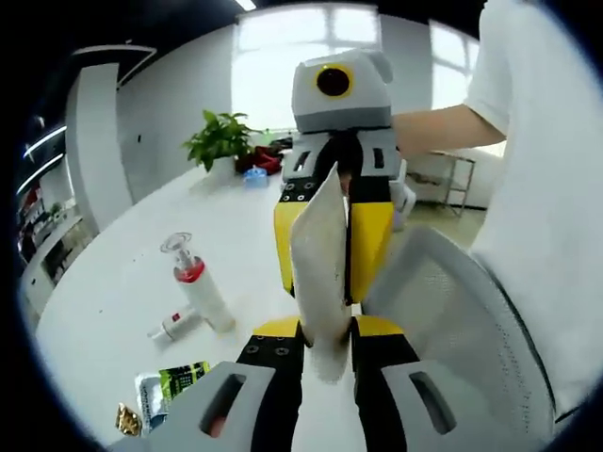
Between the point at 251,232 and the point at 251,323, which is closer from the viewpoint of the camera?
the point at 251,323

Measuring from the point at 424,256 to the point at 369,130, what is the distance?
0.176 metres

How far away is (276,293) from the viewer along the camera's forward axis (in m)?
0.336

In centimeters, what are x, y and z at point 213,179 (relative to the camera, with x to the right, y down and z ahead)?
(-58.9, -28.8, 95.5)

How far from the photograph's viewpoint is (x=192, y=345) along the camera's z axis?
0.749 ft

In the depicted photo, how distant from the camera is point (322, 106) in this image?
0.423ft

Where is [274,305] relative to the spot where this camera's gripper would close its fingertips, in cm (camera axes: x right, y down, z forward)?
(-7.5, 7.3, 18.8)

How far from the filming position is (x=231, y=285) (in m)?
0.344

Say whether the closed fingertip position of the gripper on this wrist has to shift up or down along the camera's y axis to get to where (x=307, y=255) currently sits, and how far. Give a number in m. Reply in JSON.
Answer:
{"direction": "up", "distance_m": 0.042}

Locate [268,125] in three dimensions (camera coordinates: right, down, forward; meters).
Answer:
(-0.593, -1.192, 1.960)

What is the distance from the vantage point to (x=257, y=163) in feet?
3.025

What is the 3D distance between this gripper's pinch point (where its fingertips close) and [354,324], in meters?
0.034

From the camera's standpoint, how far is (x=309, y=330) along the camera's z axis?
0.090m

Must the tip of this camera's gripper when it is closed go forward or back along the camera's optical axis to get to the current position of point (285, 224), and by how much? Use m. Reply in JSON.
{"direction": "back", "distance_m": 0.018}

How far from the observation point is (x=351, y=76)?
108 millimetres

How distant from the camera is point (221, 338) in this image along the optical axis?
24.9 cm

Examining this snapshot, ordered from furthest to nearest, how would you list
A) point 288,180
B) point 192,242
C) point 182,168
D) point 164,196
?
1. point 182,168
2. point 164,196
3. point 192,242
4. point 288,180

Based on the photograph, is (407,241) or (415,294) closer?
(415,294)

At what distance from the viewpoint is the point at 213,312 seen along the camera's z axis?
9.03 inches

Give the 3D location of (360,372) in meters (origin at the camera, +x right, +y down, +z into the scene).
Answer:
(0.015, 0.053, 0.060)

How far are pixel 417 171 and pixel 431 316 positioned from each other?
2.110 m

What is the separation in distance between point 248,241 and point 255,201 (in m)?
0.252

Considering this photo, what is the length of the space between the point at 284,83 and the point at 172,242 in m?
2.238

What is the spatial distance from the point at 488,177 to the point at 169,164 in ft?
14.324

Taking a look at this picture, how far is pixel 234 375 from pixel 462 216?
2778 millimetres

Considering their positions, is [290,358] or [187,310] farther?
[187,310]

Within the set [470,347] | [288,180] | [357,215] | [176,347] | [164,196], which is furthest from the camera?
[164,196]
